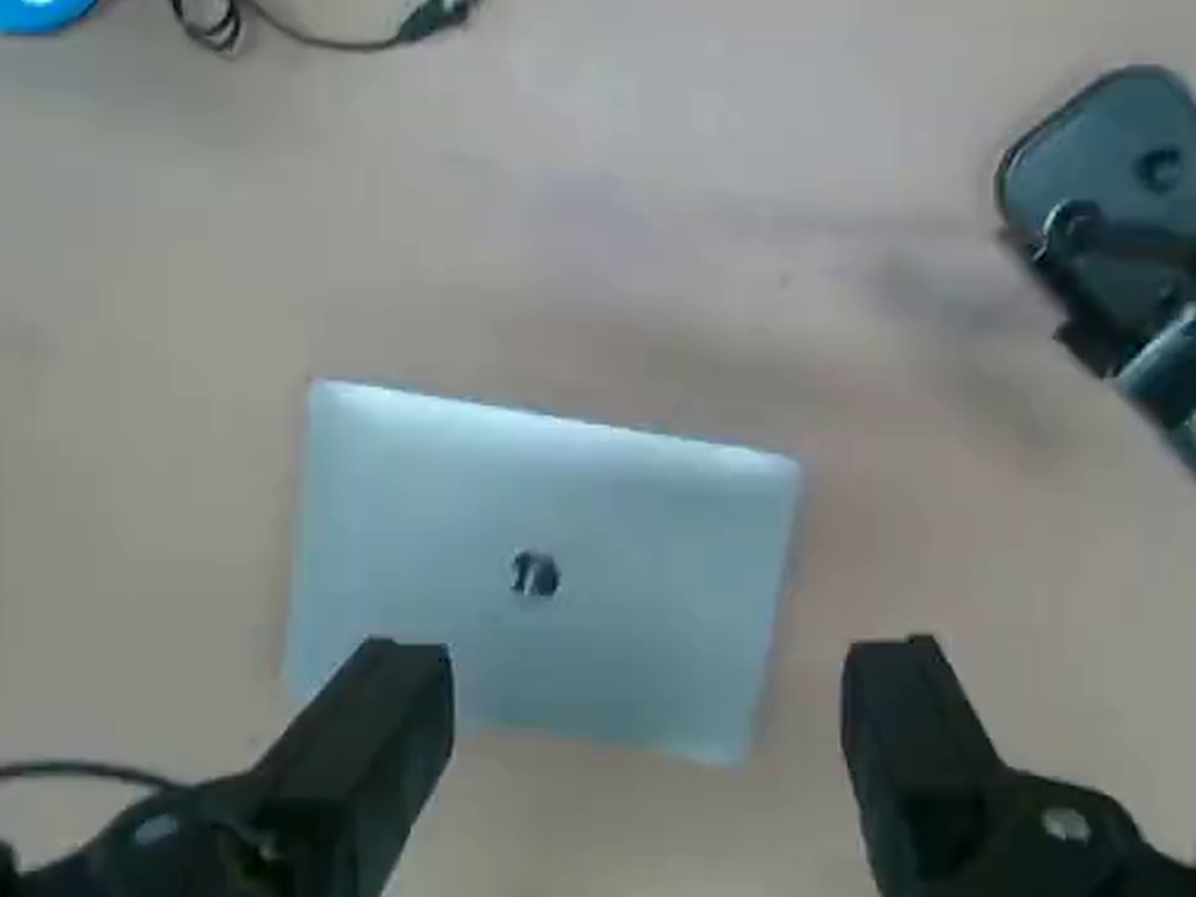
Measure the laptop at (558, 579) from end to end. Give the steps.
True size ~ 30.4 cm
Edge pixels: (297, 536), (774, 616)
Size in pixels = sqrt((774 - 297)**2 + (616 - 536)**2) = 484 px
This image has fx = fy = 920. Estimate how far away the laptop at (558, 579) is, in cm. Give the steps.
Depth = focal length * true size / size in pixels = 920 * 30.4 / 484 = 57.8 cm
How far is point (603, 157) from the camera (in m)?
0.543
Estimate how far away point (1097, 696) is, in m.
0.602
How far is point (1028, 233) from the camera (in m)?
0.538
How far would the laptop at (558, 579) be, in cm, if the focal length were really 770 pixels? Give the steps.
Depth = focal length * true size / size in pixels = 770 * 30.4 / 484 = 48.4 cm
